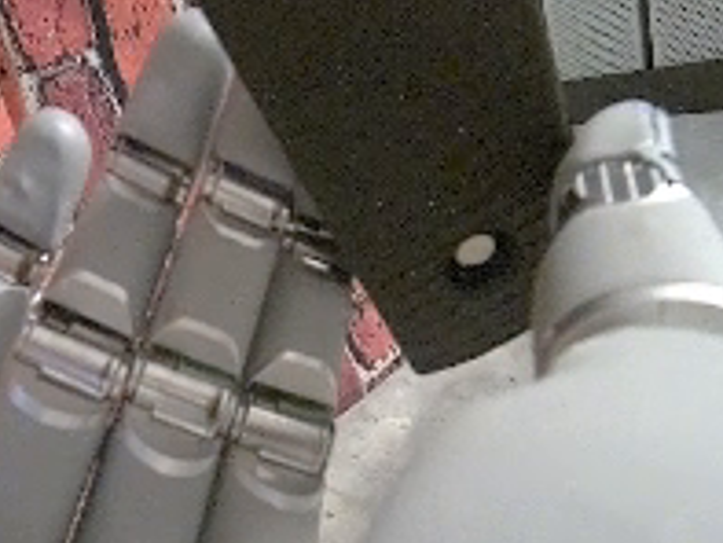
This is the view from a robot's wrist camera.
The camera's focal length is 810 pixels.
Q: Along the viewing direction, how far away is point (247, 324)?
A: Roughly 11.4 cm
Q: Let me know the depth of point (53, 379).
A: Roughly 10.3 cm
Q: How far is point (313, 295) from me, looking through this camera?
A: Roughly 11.8 cm
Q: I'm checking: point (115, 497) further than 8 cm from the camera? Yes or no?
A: Yes
